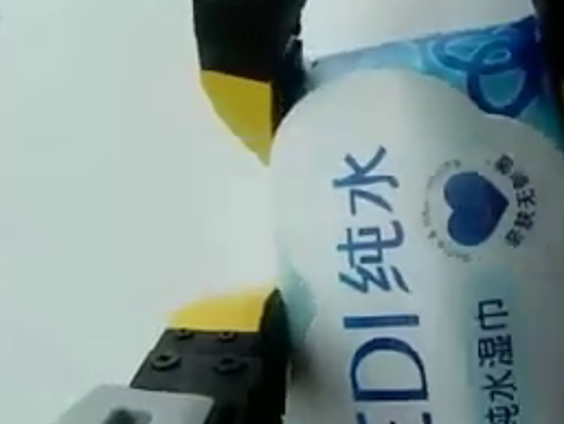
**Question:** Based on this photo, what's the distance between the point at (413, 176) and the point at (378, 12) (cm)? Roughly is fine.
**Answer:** 12 centimetres

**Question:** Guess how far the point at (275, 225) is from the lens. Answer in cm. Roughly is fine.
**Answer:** 12 centimetres

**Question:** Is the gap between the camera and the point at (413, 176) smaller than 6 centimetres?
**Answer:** no

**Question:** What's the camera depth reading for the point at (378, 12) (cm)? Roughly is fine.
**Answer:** 19 centimetres

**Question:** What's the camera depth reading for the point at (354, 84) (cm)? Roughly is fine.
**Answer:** 11 centimetres

